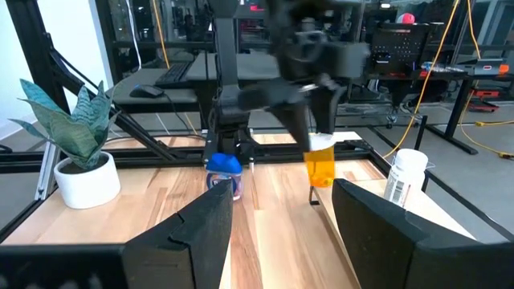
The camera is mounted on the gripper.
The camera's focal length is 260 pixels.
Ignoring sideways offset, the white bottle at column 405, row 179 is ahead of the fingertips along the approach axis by 26.3 centimeters.
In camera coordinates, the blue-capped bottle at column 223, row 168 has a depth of 48.4 centimeters.
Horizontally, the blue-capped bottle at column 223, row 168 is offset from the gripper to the left.
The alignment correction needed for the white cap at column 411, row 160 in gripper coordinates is 21.9 centimeters to the right and 10.7 centimeters down.
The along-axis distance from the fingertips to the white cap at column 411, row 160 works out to 27.1 centimeters.
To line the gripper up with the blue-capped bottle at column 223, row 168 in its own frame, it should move 8.3 centimeters to the left and 15.5 centimeters down.
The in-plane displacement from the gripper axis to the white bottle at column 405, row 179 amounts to 21.2 centimeters to the right and 13.6 centimeters down.
